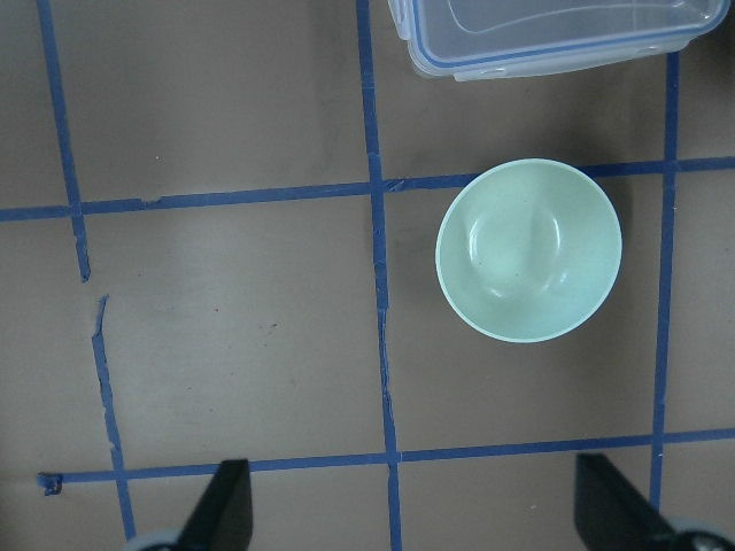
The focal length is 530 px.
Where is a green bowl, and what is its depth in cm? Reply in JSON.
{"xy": [530, 241], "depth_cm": 44.3}
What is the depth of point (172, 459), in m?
0.483
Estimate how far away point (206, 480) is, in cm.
48.7
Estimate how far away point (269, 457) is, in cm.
48.3
